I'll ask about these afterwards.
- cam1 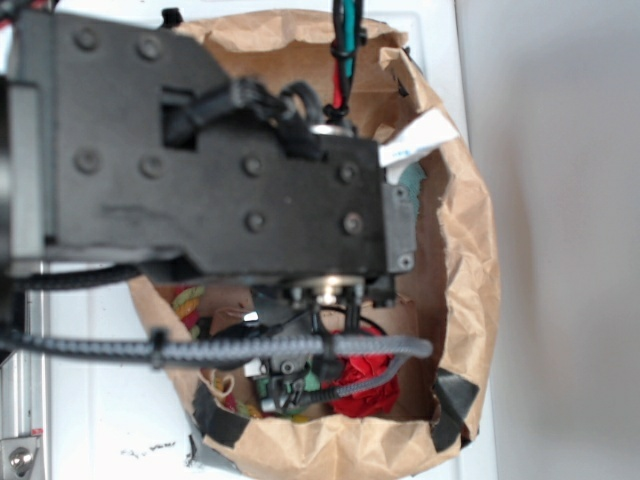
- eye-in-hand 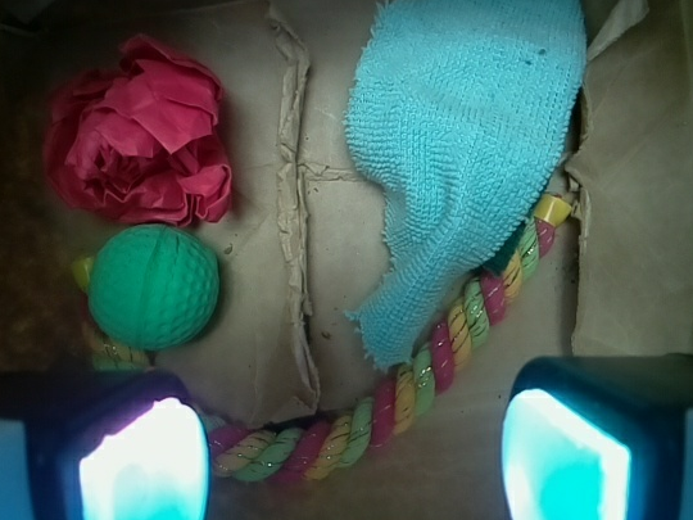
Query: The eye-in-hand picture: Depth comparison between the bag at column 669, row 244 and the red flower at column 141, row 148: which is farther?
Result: The bag.
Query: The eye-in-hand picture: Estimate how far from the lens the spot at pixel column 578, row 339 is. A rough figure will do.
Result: Close to 162 millimeters.
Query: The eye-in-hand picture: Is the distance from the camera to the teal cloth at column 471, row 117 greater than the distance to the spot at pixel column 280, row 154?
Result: no
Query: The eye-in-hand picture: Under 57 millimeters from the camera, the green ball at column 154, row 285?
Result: no
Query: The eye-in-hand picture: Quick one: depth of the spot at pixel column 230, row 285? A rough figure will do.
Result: About 161 millimeters.
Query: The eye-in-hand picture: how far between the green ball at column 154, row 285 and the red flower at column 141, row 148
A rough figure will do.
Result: ~43 millimeters
